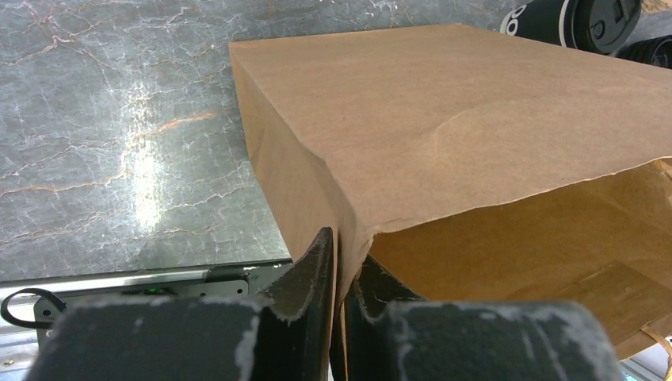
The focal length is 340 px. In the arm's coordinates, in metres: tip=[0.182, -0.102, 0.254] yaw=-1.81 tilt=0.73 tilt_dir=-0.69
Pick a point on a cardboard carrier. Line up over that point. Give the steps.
Cardboard carrier: pixel (460, 142)
Where the gripper would land: (257, 158)
Error right in the picture ~ 0.051 m
Error up in the picture ~ 0.039 m
Picture right, in the arm's axes = (cos(yaw), sin(yaw)) = (cos(-1.81), sin(-1.81)) = (-0.237, -0.972)
Picture up, in the arm's axes = (-sin(yaw), cos(yaw)) = (0.972, -0.237)
Move = error right * picture right + error up * picture up = 0.051 * (-0.237, -0.972) + 0.039 * (0.972, -0.237) = (0.026, -0.059) m
New position = tip + move = (0.182, -0.102) + (0.026, -0.059) = (0.208, -0.161) m
Length of the move = sqrt(0.026**2 + (-0.059)**2) = 0.064 m
Lined up before moving (within 0.02 m)? 0.064 >= 0.02, so no
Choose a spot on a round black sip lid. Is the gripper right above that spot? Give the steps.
Round black sip lid: pixel (605, 17)
Where the gripper would land: (257, 158)
Error right in the picture ~ 0.342 m
Error up in the picture ~ 0.142 m
Picture right, in the arm's axes = (cos(yaw), sin(yaw)) = (cos(-1.81), sin(-1.81)) = (-0.237, -0.972)
Picture up, in the arm's axes = (-sin(yaw), cos(yaw)) = (0.972, -0.237)
Move = error right * picture right + error up * picture up = 0.342 * (-0.237, -0.972) + 0.142 * (0.972, -0.237) = (0.057, -0.366) m
New position = tip + move = (0.182, -0.102) + (0.057, -0.366) = (0.239, -0.468) m
Length of the move = sqrt(0.057**2 + (-0.366)**2) = 0.370 m
Lined up (within 0.02 m)? 0.370 >= 0.02, so no
